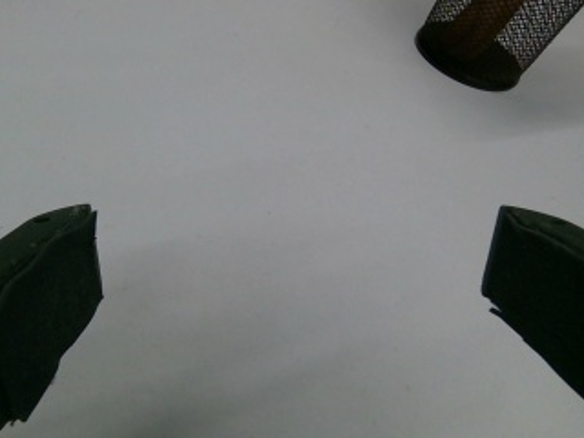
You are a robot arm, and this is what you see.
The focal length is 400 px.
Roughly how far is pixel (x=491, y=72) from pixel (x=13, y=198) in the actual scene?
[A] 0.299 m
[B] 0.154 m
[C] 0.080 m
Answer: A
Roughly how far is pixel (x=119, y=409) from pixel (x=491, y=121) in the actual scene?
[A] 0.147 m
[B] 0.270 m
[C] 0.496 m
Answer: B
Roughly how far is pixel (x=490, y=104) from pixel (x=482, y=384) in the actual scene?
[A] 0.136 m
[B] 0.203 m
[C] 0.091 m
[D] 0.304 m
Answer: B
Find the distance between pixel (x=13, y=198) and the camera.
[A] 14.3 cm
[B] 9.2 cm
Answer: A
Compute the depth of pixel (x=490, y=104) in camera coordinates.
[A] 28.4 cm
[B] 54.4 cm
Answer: A
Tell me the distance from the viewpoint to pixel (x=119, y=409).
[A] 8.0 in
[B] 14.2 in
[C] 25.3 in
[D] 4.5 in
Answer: D
